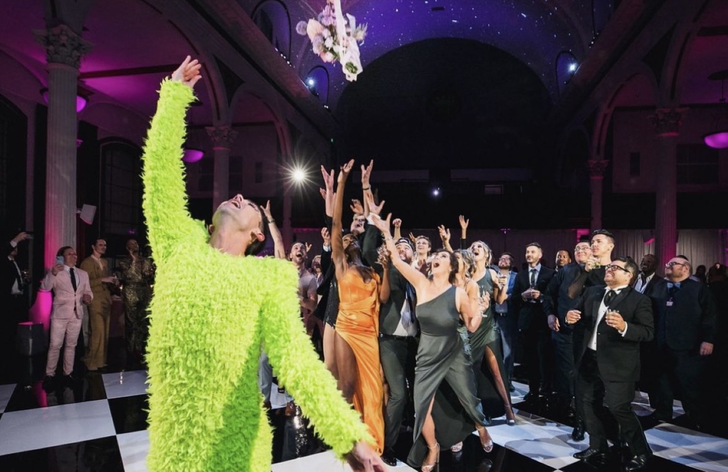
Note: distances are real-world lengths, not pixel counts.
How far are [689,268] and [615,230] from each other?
37.9ft

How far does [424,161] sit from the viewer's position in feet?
58.2

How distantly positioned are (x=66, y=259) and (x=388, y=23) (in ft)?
43.3

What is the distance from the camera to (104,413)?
159 inches

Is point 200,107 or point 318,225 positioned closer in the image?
point 200,107

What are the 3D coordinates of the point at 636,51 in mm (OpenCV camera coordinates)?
(5412, -3665, 9055)

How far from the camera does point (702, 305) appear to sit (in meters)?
4.21

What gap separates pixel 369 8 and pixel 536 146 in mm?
7888

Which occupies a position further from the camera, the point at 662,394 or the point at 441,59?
the point at 441,59

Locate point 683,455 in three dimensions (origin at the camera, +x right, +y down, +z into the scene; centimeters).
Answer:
(239, 164, 341)

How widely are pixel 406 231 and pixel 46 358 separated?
12.0 m

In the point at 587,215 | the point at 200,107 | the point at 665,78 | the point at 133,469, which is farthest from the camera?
the point at 587,215

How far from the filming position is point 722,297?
211 inches

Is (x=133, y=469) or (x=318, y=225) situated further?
(x=318, y=225)

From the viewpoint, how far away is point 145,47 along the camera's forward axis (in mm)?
8617

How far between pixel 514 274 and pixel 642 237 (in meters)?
12.5

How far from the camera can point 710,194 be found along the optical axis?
13398 millimetres

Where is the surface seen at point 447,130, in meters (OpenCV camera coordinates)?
(3.23, -4.08, 17.62)

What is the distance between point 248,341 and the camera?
4.07 feet

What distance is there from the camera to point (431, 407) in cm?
328

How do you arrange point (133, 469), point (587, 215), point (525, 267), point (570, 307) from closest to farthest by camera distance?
point (133, 469), point (570, 307), point (525, 267), point (587, 215)

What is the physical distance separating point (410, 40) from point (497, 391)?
1547cm

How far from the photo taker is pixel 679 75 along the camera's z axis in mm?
7977
